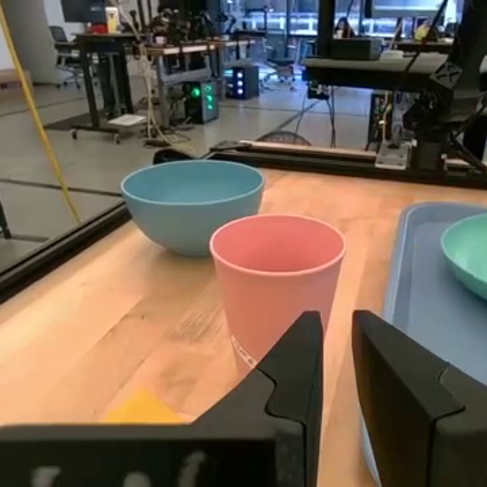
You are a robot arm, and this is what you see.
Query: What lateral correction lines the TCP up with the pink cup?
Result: 0.019 m to the left.
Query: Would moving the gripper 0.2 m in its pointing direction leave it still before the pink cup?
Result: No.
